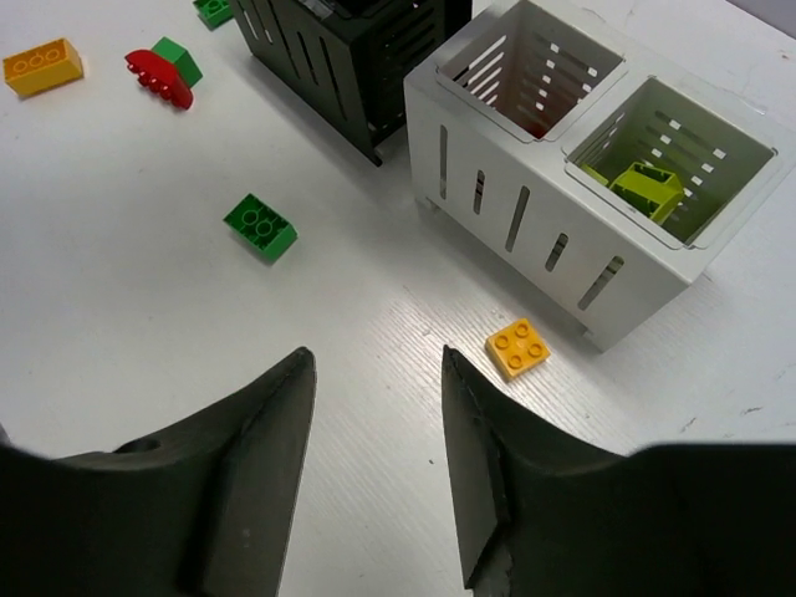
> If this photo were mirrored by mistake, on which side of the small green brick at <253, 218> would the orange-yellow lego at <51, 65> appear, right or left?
Right
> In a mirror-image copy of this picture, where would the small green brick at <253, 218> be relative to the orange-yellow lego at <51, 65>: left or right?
Left
